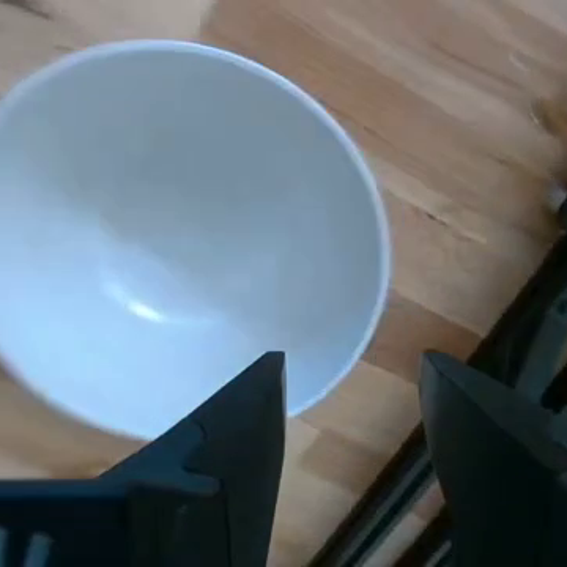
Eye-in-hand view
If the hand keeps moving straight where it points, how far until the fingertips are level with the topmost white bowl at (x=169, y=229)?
0.138 meters along the approach axis.

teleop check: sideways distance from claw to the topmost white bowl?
Should be 0.077 meters to the left.

